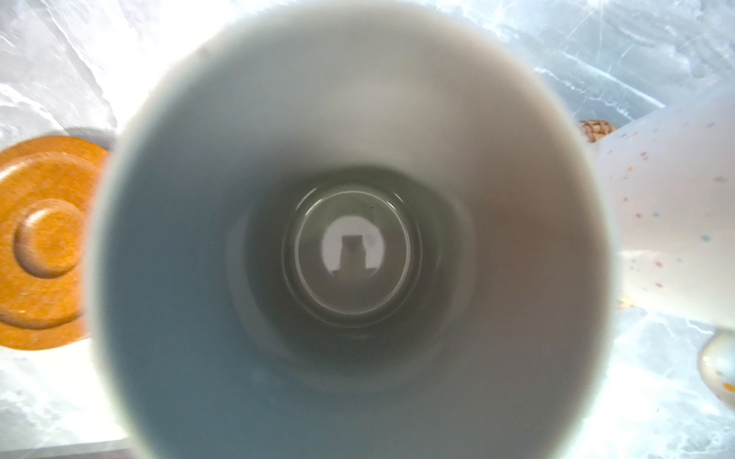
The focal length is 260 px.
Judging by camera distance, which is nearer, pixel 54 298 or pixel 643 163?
pixel 643 163

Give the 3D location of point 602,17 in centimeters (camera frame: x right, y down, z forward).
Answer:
(16.4, -12.9, 17.3)

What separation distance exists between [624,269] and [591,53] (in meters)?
0.144

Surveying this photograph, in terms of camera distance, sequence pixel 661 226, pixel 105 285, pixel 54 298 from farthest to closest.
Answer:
pixel 54 298, pixel 661 226, pixel 105 285

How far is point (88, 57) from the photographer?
0.528 feet

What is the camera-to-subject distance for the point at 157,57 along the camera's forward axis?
6.38 inches

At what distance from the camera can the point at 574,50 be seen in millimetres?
170

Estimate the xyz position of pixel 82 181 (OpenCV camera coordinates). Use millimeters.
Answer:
(-155, -22, 145)

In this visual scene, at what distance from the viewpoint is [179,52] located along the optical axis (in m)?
0.163

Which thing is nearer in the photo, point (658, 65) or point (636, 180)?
point (636, 180)

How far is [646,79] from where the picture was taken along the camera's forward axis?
170mm

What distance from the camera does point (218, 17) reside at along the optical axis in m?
0.166

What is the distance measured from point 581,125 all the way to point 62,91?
325 mm

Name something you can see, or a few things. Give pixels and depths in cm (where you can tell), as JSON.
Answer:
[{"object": "grey cup", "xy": [350, 246]}, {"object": "rattan coaster", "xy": [597, 129], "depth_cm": 16.1}]

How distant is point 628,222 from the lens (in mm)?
101

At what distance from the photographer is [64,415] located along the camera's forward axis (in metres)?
0.143

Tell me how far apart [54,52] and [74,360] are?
0.176 m

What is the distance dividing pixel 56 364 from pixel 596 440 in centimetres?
31.1
